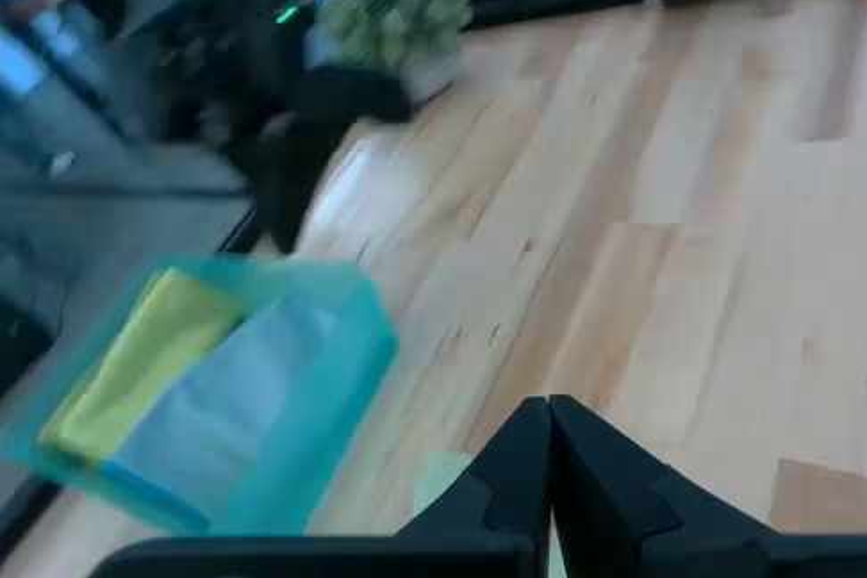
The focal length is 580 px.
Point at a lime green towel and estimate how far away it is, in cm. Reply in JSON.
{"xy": [186, 314], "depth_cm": 45.4}
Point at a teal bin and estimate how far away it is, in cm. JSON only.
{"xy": [268, 509], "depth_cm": 32.3}
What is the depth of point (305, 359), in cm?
40.6
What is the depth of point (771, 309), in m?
0.318
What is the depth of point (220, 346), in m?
0.381
